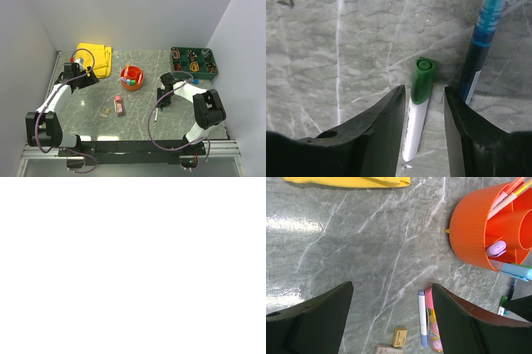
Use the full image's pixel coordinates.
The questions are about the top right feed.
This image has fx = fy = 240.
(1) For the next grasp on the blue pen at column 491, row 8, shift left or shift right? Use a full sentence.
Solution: Compared with the jaws, the blue pen at column 491, row 8 is off to the right.
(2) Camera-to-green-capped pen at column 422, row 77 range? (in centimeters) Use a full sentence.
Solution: The green-capped pen at column 422, row 77 has a depth from the camera of 13.7 cm.
